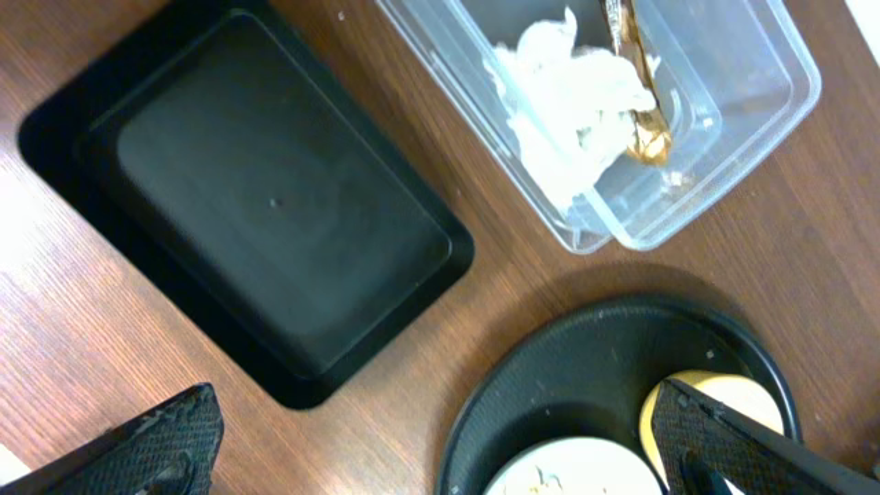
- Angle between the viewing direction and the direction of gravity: 11°
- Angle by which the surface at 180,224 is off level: 0°
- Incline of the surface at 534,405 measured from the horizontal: 0°
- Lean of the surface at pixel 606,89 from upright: 82°
